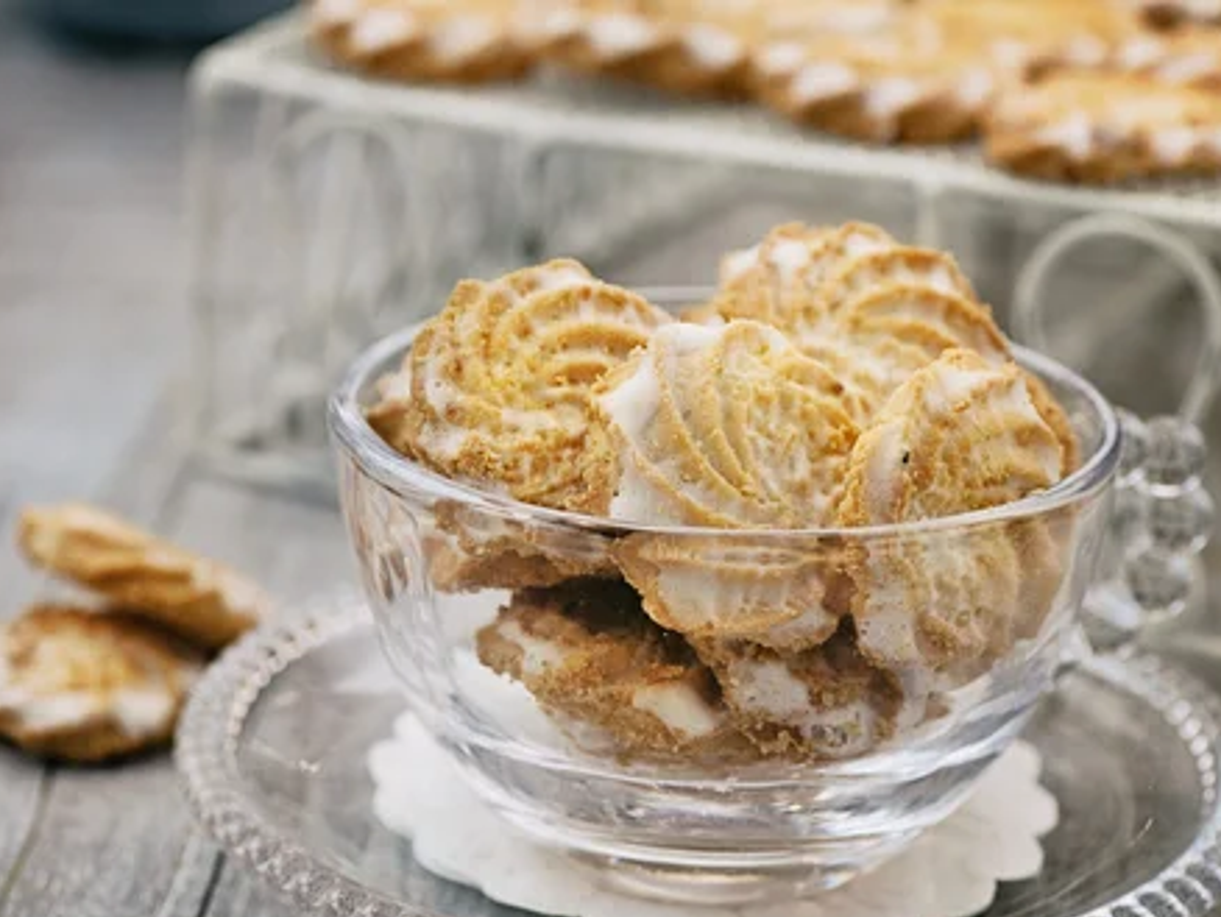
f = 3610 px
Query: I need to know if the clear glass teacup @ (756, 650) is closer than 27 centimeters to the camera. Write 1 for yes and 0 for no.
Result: 0
